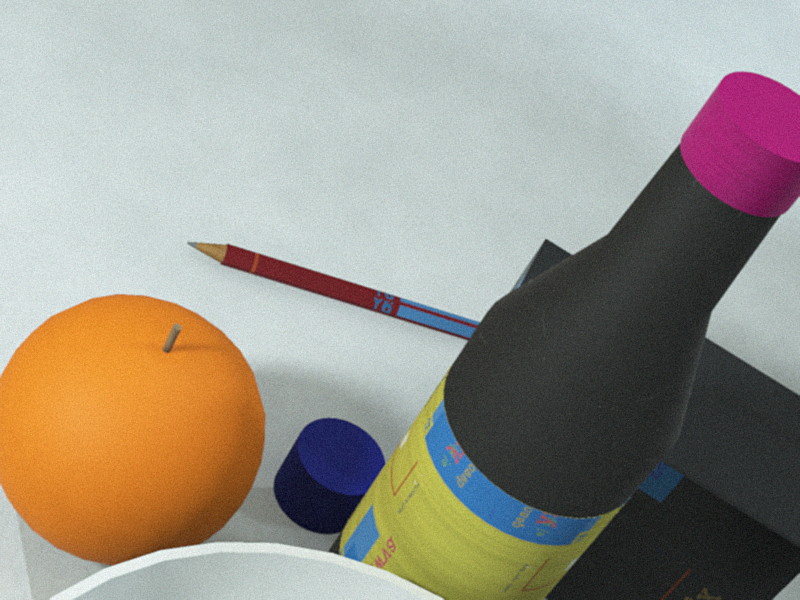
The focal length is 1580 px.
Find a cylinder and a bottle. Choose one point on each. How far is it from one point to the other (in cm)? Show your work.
Cylinder: at (327, 474), depth ≈ 51.3 cm
Bottle: at (581, 370), depth ≈ 38.7 cm
Offset in the image plane ≈ 7.8 cm
Depth offset = 51.3 - 38.7 = 12.6 cm
Total distance = √(offset in the image plane² + depth offset²) = √(7.8² + 12.6²) = 14.8 cm
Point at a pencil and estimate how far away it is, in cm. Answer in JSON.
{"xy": [338, 289], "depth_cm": 59.9}
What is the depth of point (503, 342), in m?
0.40
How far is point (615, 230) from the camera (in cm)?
38.4
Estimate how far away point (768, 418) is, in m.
0.53
